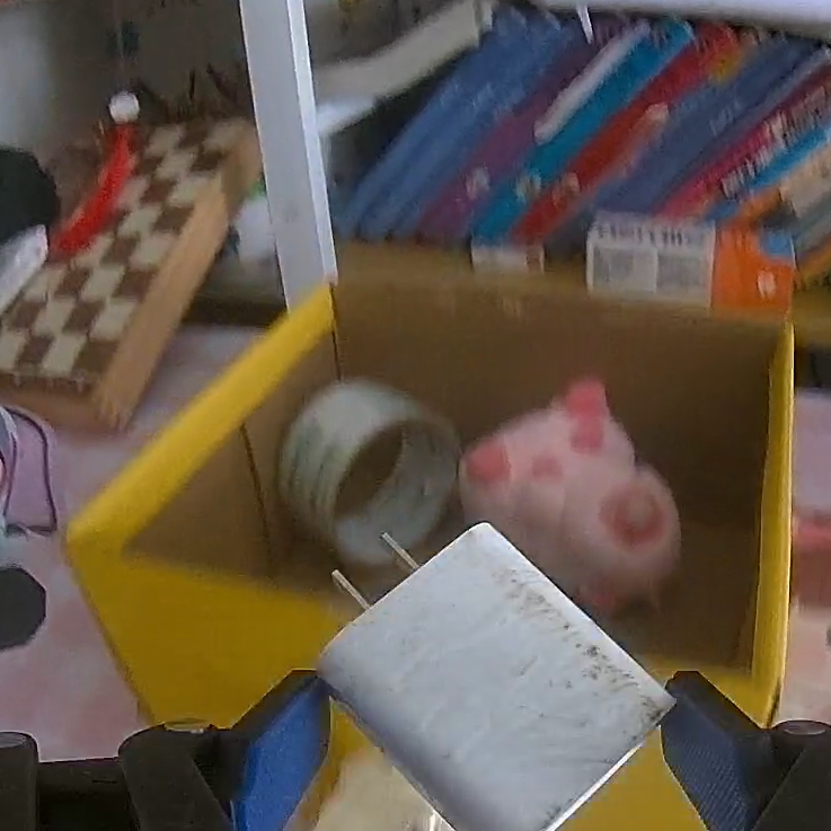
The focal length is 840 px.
If a horizontal line sweeps up the photo from its bottom edge, which would it touch first, the white charger plug or the pink plush pig? -> The white charger plug
Is the pink plush pig most distant from the left or right edge of the photo? -> Left
Which half of the picture would contain the pink plush pig, left or right, after a flip that keeps the left and right edges where they are? -> Right
If I tell someone to run a cable straight from the camera to one object, which needs less cable, the white charger plug or the pink plush pig? -> The white charger plug
Pulled directly away from the camera, would the white charger plug lead the way ahead of the pink plush pig? -> No
